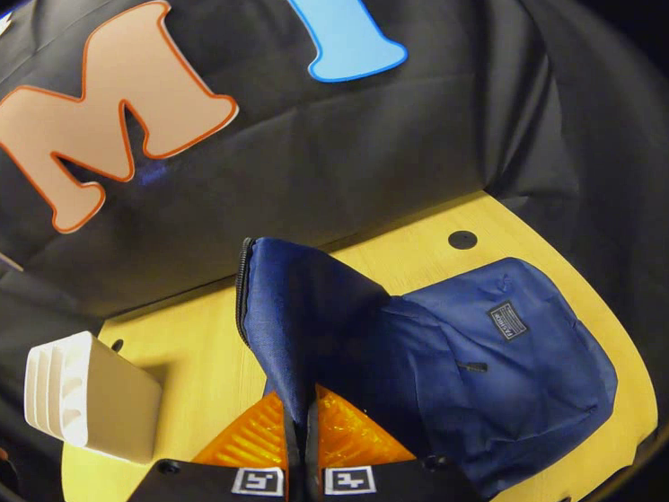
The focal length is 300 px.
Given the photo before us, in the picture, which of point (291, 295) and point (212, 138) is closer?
point (291, 295)

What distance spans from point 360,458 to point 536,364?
9.33 inches

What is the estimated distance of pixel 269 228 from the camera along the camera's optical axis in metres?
0.491

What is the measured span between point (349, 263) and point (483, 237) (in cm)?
26.3

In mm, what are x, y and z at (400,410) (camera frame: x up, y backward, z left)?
(-170, -231, -68)

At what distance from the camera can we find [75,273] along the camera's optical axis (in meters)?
0.408

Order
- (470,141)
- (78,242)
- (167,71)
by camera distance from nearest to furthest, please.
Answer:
(167,71)
(78,242)
(470,141)

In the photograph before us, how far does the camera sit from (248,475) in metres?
0.058

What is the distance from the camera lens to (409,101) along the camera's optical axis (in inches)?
15.57

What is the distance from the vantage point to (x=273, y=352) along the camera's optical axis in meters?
0.121

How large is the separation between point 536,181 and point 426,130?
1.076 feet

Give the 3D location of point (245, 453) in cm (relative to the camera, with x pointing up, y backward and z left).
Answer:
(-8.1, -7.5, 2.9)

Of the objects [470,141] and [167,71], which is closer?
[167,71]

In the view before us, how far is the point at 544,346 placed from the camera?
22.1 cm

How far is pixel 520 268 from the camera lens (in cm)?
31.2

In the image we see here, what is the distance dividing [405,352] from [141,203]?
0.441 meters

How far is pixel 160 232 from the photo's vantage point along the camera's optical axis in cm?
42.2

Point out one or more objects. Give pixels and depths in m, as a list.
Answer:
- yellow wooden table (196, 356): 0.453 m
- white bookshelf (89, 396): 0.245 m
- blue schoolbag (501, 356): 0.235 m
